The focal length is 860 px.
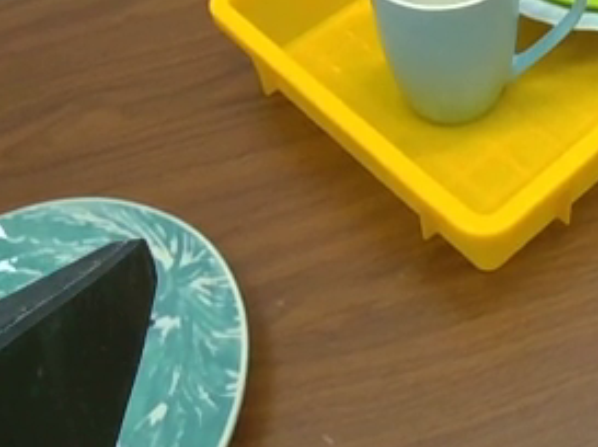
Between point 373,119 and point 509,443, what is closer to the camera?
point 509,443

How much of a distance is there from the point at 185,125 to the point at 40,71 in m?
0.124

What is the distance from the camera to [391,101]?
20.34 inches

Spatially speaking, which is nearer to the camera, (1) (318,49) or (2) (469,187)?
(2) (469,187)

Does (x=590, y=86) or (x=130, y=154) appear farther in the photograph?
(x=130, y=154)

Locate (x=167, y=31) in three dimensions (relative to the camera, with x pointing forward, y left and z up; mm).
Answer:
(599, 89, 132)

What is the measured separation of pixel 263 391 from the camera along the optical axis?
43.6 centimetres

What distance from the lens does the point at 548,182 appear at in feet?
1.304

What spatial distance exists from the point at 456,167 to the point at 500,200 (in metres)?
0.034

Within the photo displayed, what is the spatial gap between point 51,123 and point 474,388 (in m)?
0.320

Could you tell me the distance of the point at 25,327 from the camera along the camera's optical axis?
113 millimetres

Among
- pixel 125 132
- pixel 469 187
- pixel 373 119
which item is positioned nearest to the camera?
pixel 469 187

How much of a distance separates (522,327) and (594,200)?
0.286 feet

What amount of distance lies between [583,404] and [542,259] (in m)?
0.080

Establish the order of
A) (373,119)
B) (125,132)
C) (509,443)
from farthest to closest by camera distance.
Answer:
(125,132) > (373,119) > (509,443)

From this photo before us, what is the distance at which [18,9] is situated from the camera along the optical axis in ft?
2.111

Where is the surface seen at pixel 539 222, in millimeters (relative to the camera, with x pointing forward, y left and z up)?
(432, -125, 0)

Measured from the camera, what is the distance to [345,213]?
0.483 meters

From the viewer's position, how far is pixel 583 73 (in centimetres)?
49.8

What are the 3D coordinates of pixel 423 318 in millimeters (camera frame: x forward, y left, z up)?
(438, -64, -48)

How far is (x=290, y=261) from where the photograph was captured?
474 millimetres

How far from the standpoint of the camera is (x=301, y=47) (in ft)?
1.824

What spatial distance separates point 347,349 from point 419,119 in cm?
14.9
